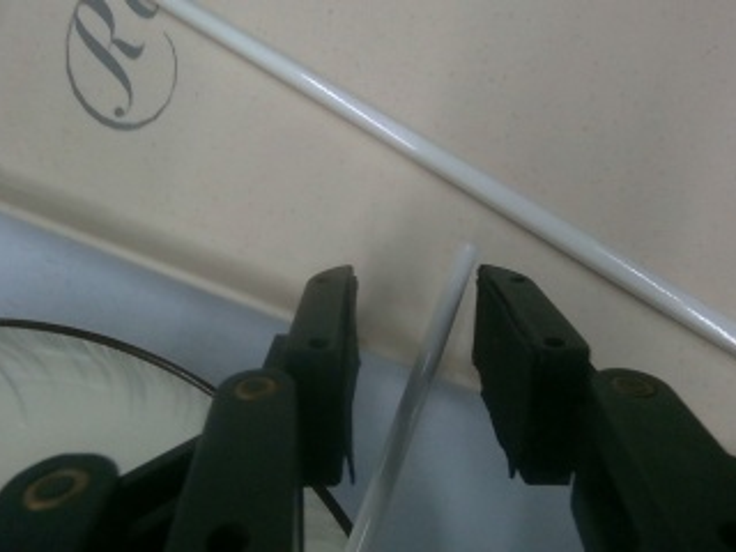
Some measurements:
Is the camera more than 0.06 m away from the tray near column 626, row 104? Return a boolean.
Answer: True
